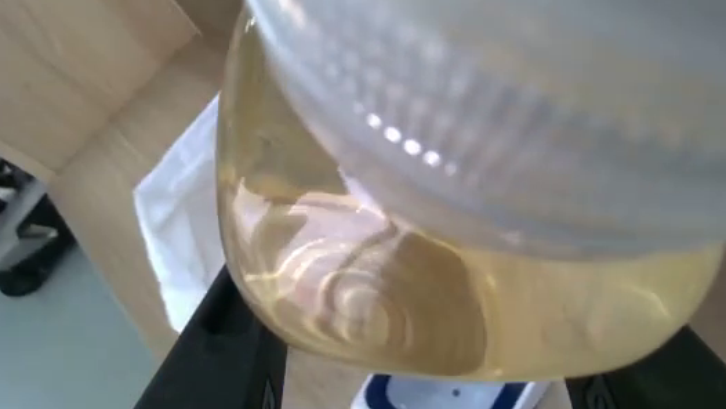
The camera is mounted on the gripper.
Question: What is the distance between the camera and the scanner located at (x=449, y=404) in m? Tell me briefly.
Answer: 0.277 m.

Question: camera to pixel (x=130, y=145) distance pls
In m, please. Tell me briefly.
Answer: Pixel (x=130, y=145) sits about 0.676 m away.

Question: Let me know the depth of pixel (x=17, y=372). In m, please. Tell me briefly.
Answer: Its depth is about 1.319 m.

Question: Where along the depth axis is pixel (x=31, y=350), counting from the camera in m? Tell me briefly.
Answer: I'd estimate 1.350 m.

